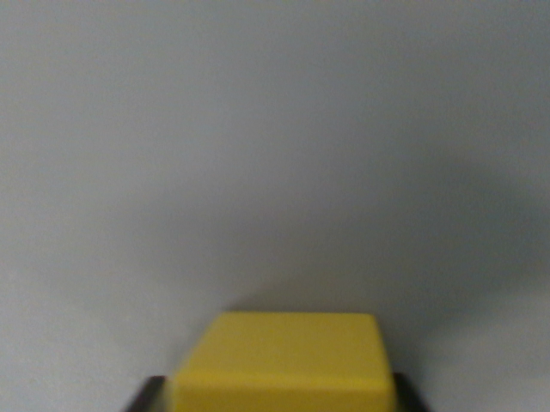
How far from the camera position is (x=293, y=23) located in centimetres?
13.2

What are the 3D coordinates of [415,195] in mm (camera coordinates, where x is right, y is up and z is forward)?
(35, 4, 136)

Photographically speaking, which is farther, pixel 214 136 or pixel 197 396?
pixel 214 136

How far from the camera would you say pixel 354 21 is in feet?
0.429

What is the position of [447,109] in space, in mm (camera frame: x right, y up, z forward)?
(42, 26, 132)

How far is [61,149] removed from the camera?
142 mm

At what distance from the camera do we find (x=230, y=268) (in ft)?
0.469

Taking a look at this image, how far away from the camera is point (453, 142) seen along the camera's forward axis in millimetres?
133

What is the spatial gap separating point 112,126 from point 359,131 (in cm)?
6.5

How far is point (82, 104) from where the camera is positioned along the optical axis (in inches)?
5.49

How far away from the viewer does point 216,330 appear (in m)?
0.128

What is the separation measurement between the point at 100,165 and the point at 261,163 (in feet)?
0.143

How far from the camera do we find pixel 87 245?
145mm

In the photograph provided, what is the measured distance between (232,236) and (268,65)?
0.150 ft

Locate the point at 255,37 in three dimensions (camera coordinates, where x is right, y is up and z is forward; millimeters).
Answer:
(-6, 44, 133)

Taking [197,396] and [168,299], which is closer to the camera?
[197,396]

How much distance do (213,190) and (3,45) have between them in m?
0.067

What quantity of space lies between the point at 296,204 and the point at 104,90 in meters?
0.058

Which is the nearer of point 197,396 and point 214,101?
point 197,396

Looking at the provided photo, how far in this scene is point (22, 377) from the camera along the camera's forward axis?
0.501 ft

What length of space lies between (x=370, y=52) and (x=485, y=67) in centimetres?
2.8
